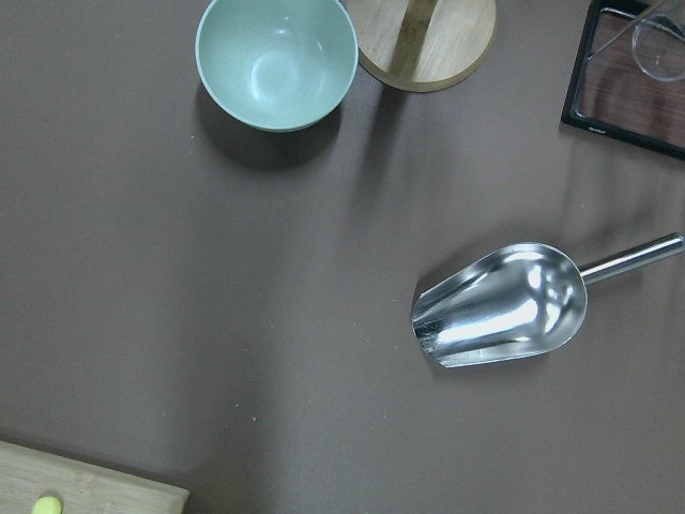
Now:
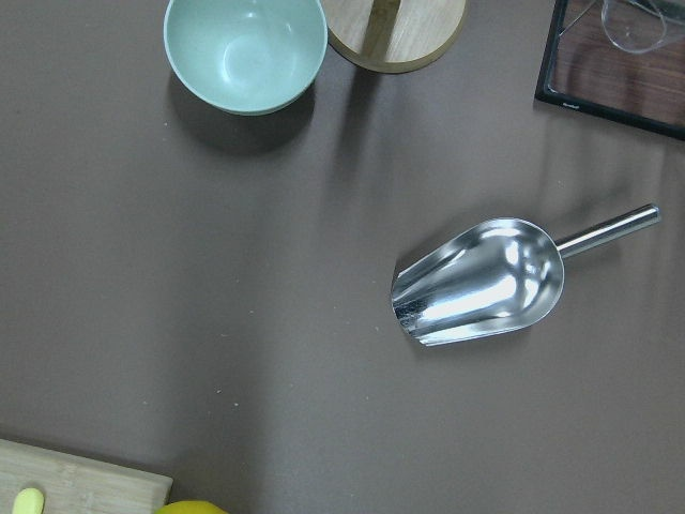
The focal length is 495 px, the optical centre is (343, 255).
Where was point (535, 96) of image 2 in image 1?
[561, 119]
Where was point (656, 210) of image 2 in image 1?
[681, 239]
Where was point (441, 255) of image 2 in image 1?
[463, 277]
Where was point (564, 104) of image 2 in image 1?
[590, 128]
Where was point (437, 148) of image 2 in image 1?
[461, 168]
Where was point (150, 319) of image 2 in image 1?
[171, 331]
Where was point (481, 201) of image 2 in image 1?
[503, 223]
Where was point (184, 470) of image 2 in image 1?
[200, 483]
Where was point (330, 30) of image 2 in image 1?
[360, 49]
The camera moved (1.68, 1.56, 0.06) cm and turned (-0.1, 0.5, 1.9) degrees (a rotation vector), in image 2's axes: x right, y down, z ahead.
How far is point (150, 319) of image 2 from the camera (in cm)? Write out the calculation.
Same point in image 1: (171, 331)
Lens distortion: small
Without the rotation = (171, 331) rotated by (0.1, -0.5, -1.9) degrees = (169, 336)
Parallax in x = 169 - 150 = 19 px
Pixels from centre = 169 - 343 = -174 px
Depth = (focal length × move right - pixels from centre × move ahead) / parallax = (495 × 1.68 - (-174) × 0.06) / 19 = (831.6 - (-10.44)) / 19 = 842.04 / 19 = 44.3 cm
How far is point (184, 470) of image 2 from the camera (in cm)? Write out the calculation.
Same point in image 1: (200, 483)
Lens distortion: small
Without the rotation = (200, 483) rotated by (0.1, -0.5, -1.9) degrees = (203, 487)
Parallax in x = 203 - 184 = 19 px
Pixels from centre = 203 - 343 = -140 px
Depth = (focal length × move right - pixels from centre × move ahead) / parallax = (495 × 1.68 - (-140) × 0.06) / 19 = (831.6 - (-8.4)) / 19 = 840 / 19 = 44.2 cm
